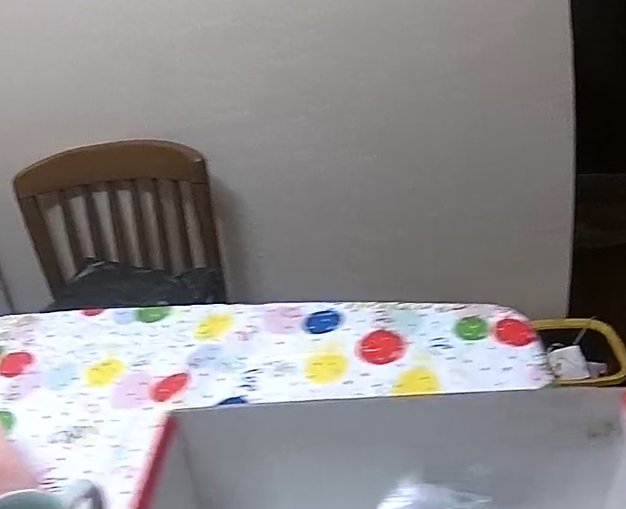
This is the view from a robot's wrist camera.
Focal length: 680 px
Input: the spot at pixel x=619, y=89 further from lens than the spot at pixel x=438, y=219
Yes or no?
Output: Yes.
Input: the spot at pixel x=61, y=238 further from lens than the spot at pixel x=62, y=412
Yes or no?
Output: Yes.
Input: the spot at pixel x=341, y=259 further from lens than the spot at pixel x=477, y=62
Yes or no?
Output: Yes.
